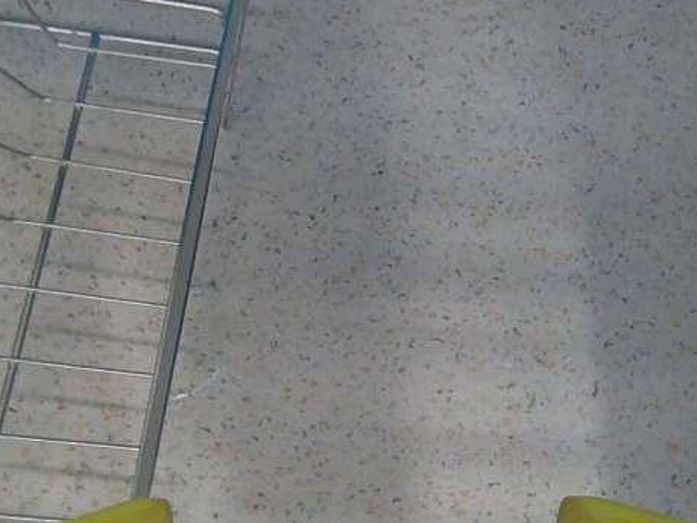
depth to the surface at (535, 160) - 32 centimeters
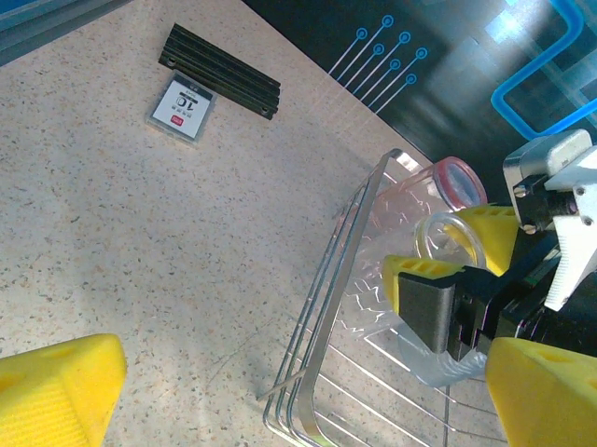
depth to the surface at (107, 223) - 30 centimeters
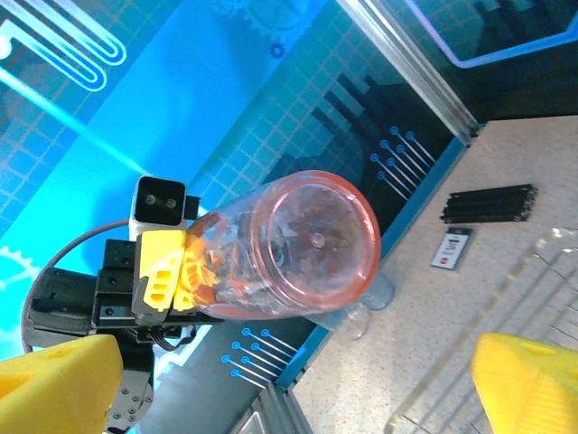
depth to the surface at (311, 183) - 14 centimeters
